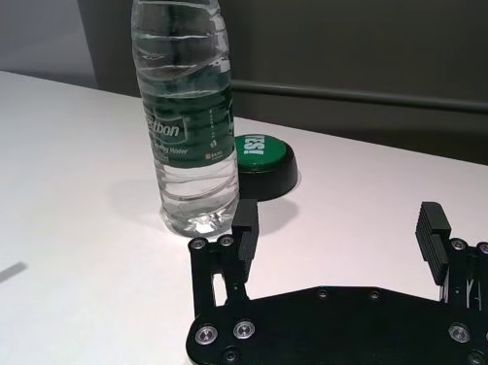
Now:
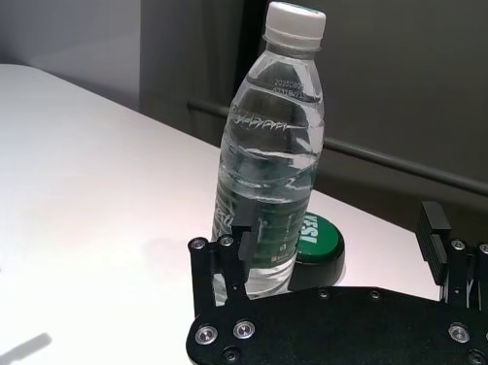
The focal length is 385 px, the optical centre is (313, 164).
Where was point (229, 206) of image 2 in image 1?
[153, 111]
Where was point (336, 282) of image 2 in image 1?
[292, 192]
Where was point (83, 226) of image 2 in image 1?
[48, 184]
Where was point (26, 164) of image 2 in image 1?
out of view
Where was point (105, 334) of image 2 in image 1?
[75, 256]
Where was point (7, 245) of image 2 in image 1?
out of view
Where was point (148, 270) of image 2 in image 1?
[112, 206]
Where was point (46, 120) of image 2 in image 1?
[3, 110]
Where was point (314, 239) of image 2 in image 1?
[261, 151]
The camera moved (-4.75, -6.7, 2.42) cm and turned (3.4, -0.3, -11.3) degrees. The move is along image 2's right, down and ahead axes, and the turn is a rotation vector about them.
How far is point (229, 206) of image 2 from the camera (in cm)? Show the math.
In image 1: (153, 111)
Lens distortion: small
Without the rotation = (153, 111) rotated by (-3.4, 0.3, 11.3) degrees = (168, 104)
Shift in y = 104 - 206 = -102 px
Pixels from centre = 104 - 164 = -60 px
Depth = (focal length * move down - pixels from centre * move ahead) / shift = (385 * (-6.7) - (-60) * 2.42) / (-102) = (-2579.5 - (-145.2)) / (-102) = -2434.3 / (-102) = 23.9 cm
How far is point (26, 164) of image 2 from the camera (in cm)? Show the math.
In image 1: out of view, so can't triangulate
Depth by eye: about 41.3 cm
